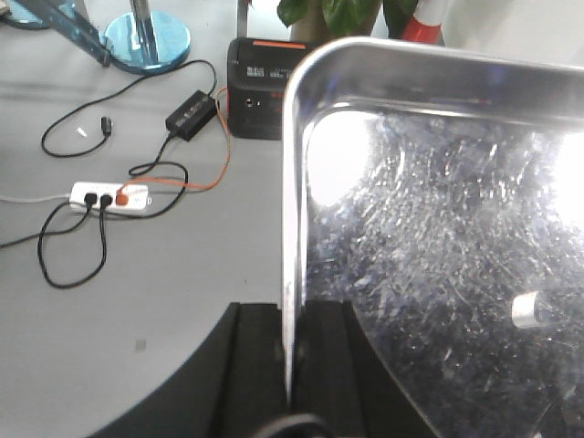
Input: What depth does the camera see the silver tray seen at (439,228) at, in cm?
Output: That's 17.1cm.
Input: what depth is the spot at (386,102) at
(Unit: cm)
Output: 18.4cm.
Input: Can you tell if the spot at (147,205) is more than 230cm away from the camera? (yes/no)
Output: no
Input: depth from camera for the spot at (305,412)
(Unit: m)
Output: Estimated at 0.081m.
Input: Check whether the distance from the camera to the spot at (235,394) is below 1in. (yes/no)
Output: no
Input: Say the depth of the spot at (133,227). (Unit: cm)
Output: I'd estimate 133.6cm.
